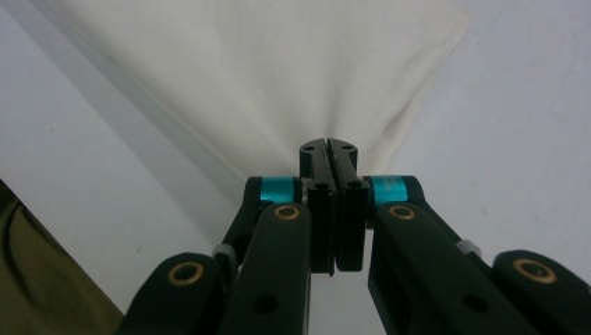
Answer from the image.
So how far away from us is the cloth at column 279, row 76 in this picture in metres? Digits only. 0.168
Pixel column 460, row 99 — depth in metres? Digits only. 0.177
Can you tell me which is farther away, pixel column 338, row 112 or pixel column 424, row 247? pixel column 338, row 112
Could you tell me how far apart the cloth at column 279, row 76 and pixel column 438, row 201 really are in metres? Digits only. 0.106
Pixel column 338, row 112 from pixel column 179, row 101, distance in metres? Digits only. 0.084
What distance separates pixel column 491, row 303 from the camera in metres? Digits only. 0.048
